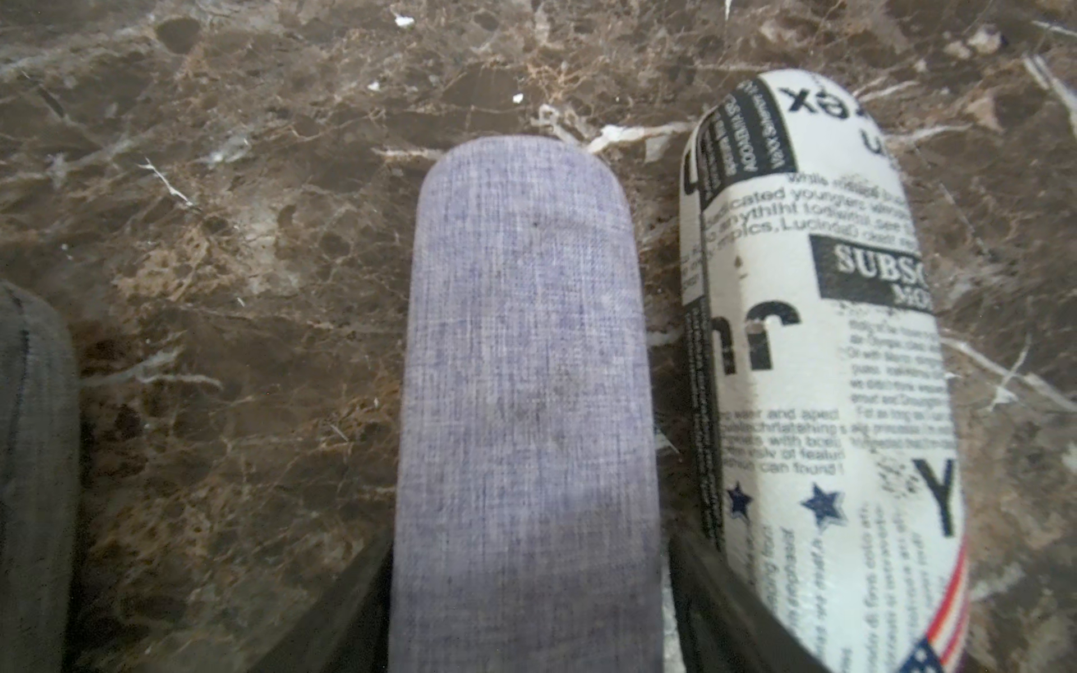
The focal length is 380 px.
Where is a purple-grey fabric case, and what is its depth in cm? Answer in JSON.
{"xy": [524, 349], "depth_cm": 8.5}
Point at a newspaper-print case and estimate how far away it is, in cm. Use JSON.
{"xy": [816, 349], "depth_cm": 8.7}
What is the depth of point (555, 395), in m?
0.084
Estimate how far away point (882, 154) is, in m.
0.108
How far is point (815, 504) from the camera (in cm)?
8.0
